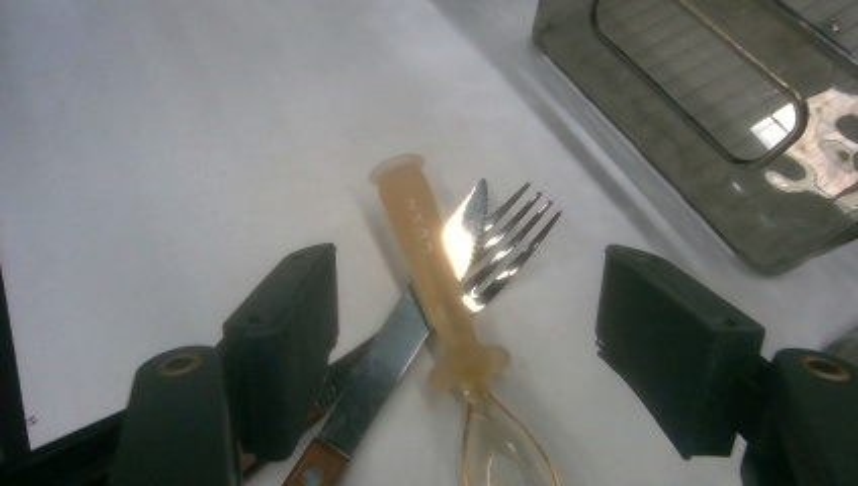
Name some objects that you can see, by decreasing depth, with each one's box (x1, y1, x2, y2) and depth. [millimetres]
1. metal fork: [310, 182, 561, 423]; 169 mm
2. knife with wooden handle: [283, 180, 488, 486]; 148 mm
3. clear plastic container: [532, 0, 858, 273]; 135 mm

